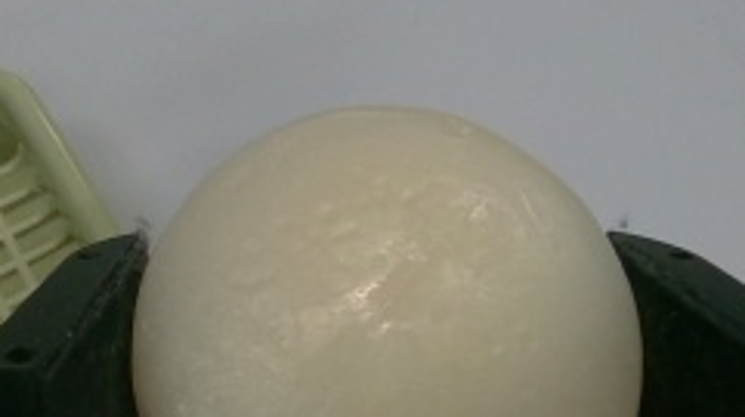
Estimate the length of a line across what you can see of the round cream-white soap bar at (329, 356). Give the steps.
True size ~ 6.1 cm
Endpoints: (134, 356), (638, 356)
Size in pixels = 638 - 134 = 504 px
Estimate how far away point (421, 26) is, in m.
0.237
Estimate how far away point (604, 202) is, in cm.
20.5
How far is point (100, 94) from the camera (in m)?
0.221
